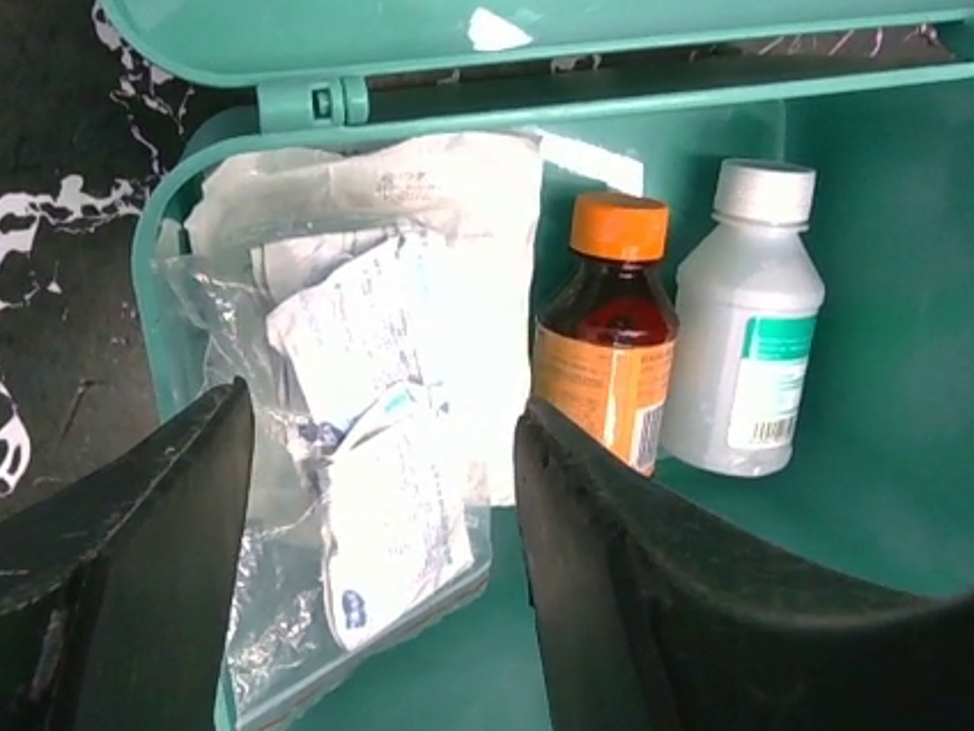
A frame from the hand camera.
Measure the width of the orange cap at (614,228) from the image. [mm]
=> I'd estimate 20 mm.
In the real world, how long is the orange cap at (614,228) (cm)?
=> Roughly 2.9 cm at its longest.
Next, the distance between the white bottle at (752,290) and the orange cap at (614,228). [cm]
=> My estimate is 4.9 cm.
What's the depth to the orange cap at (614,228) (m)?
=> Roughly 0.271 m from the viewpoint.
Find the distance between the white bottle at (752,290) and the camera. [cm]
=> 27.9 cm.
